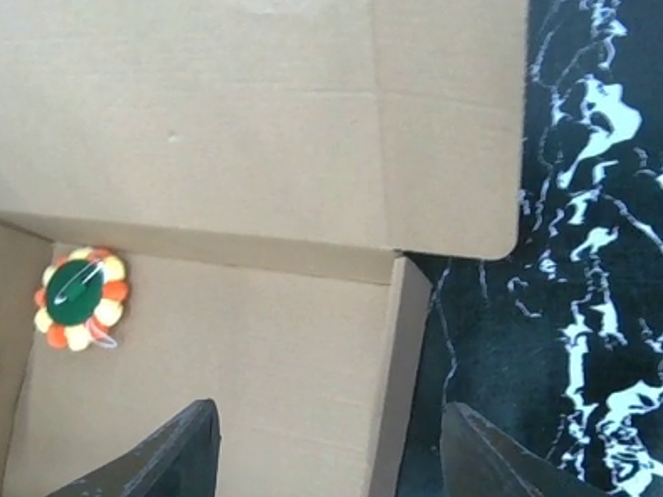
To align with the gripper, the made-up cardboard box seen at (255, 108) must be shifted in the image frame to the right.
Toward the made-up cardboard box seen at (255, 108), the lid seen at (292, 81) needs a camera-frame move of 1.6cm left, 0.6cm down and 1.3cm forward.
